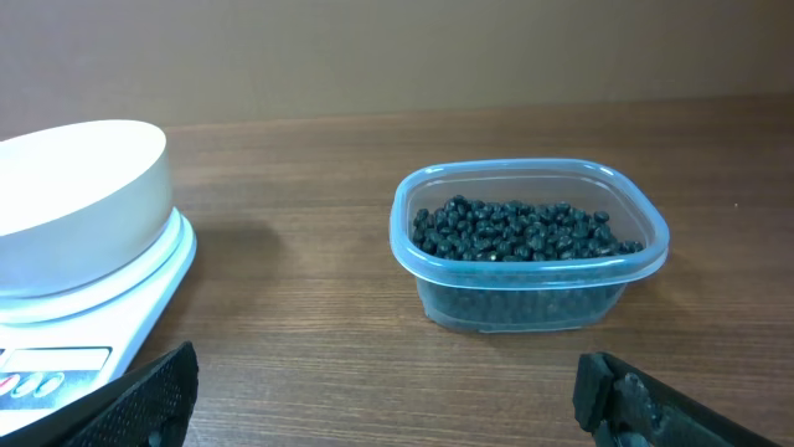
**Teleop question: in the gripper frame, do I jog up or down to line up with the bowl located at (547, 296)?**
down

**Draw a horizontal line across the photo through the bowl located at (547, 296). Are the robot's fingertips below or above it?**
below

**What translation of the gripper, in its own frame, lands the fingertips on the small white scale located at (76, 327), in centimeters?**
left by 21.1 cm, down by 10.2 cm, forward by 13.8 cm

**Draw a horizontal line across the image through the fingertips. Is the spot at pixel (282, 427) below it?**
yes

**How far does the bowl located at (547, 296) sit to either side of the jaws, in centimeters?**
right by 8.9 cm

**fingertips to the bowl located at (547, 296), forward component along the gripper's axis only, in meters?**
0.123 m

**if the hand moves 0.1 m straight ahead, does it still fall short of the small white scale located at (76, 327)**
yes

